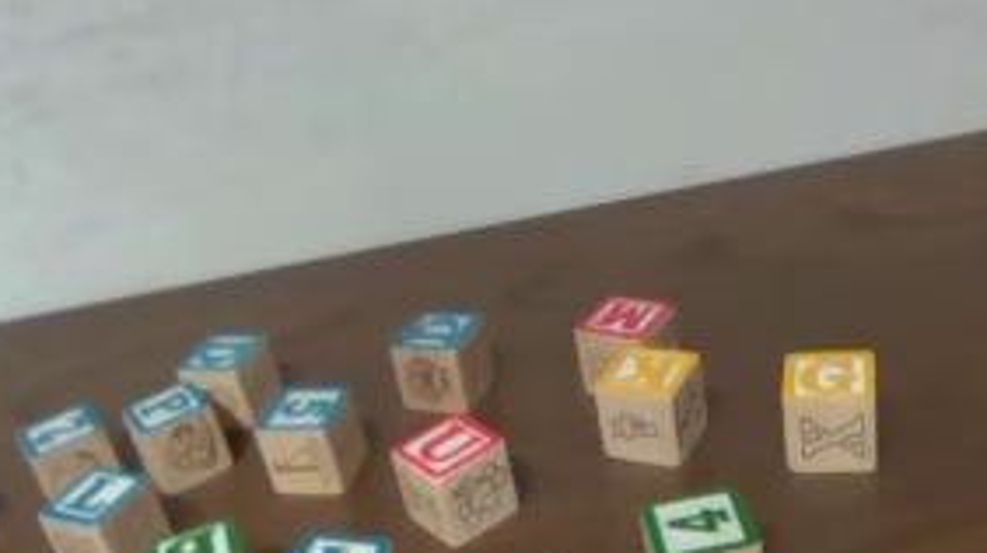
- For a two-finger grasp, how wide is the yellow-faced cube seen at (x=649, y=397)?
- about 0.039 meters
